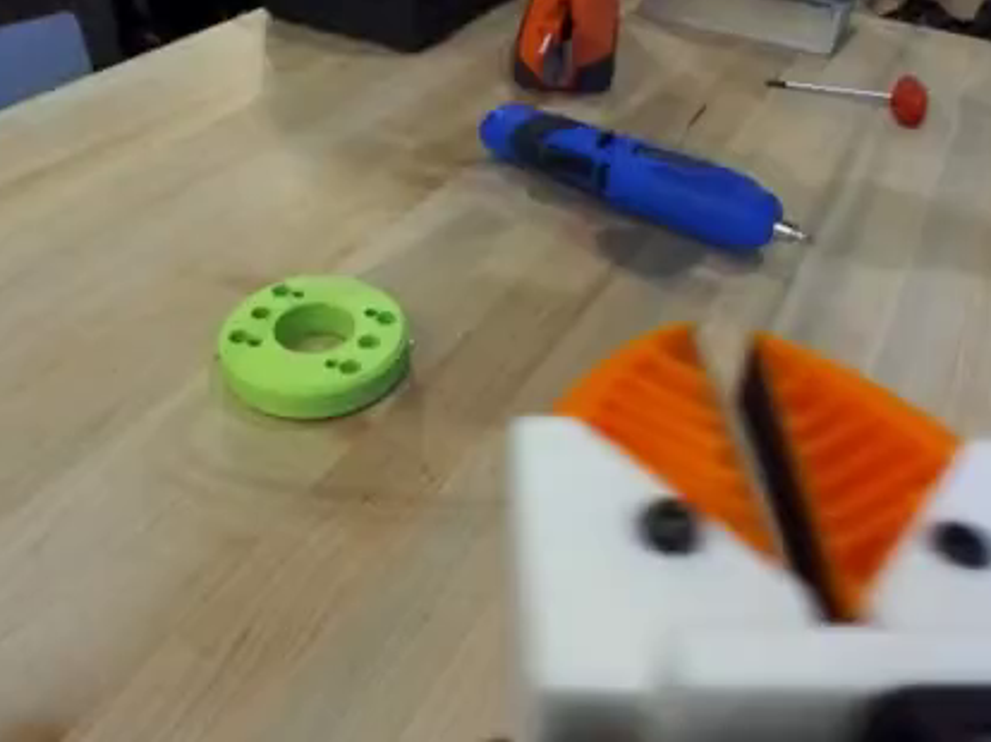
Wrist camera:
[request] Width of the lime-green disc please. Give it in centimetres. Reply in plain English.
[reply] The lime-green disc measures 8.7 cm across.
[request] Of the lime-green disc and the screwdriver at (906, 99), which one is farther from the camera? Reply in plain English.
[reply] Comparing the lime-green disc and the screwdriver at (906, 99), the more distant object is the screwdriver.
